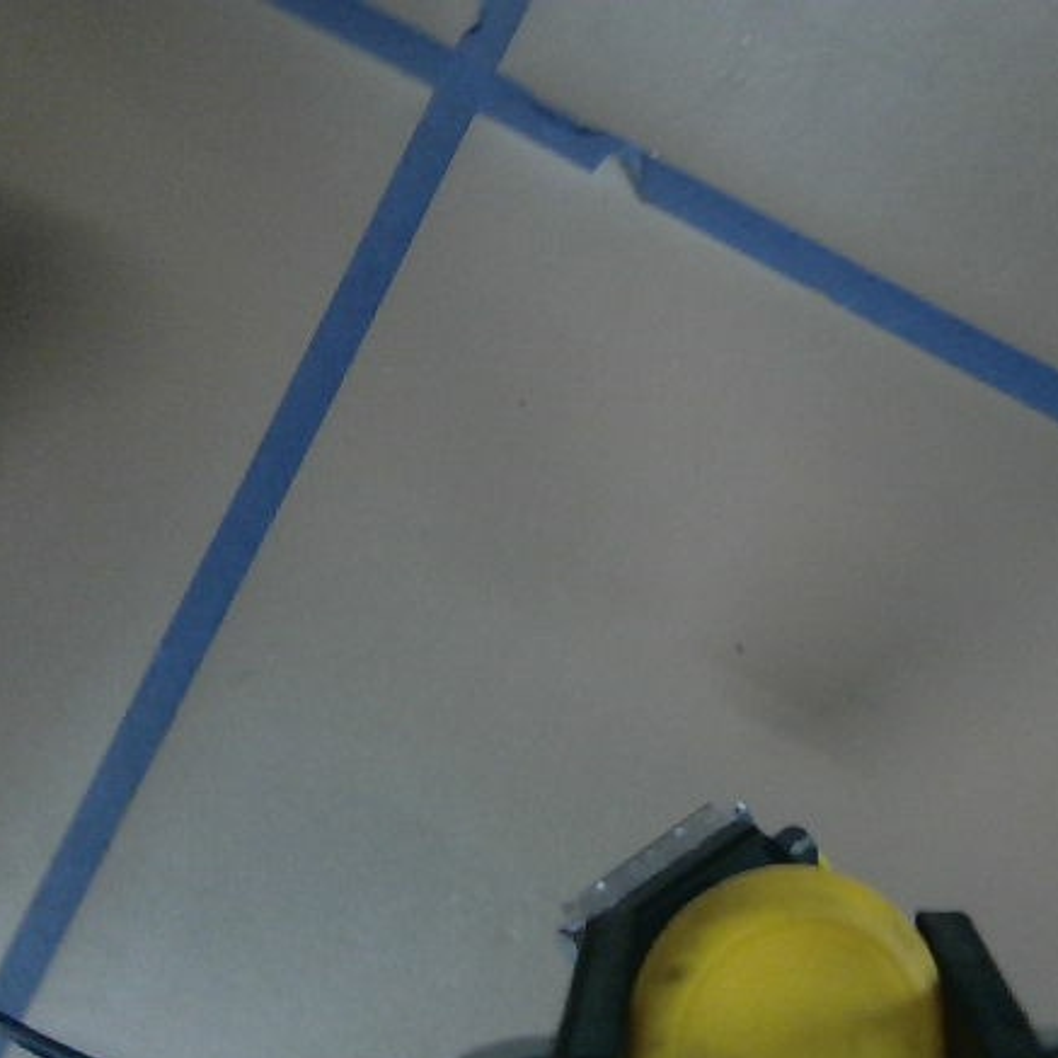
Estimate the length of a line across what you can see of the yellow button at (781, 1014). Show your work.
Actual span ≈ 3.7 cm
Endpoints: (633, 1014), (940, 1014)
Span in the image = 940 − 633 = 307 px
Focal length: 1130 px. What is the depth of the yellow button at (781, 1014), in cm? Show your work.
Distance from the camera = focal length × actual span ÷ span in the image = 1130 × 3.7 ÷ 307 = 13.6 cm
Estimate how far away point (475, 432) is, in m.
0.252
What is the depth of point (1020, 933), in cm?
25.7
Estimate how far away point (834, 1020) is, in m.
0.131
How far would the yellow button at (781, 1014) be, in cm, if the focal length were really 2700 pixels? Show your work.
Distance from the camera = focal length × actual span ÷ span in the image = 2700 × 3.7 ÷ 307 = 32.5 cm
